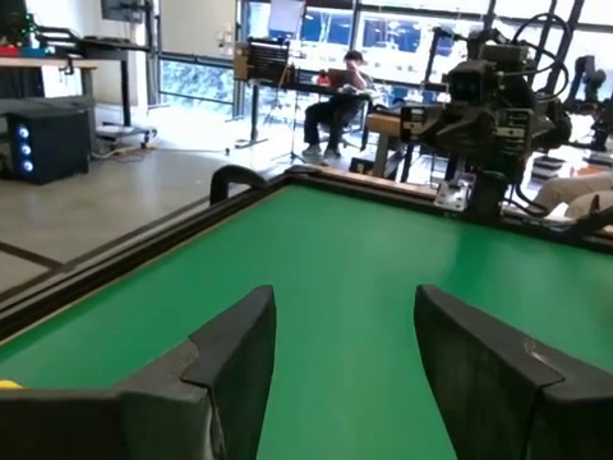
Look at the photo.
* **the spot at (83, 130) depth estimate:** 2888 millimeters.
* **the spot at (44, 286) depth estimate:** 370 millimeters.
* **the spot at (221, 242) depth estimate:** 534 millimeters.
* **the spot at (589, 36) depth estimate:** 3416 millimeters.
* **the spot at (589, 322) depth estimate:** 440 millimeters.
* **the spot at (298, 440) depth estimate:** 256 millimeters.
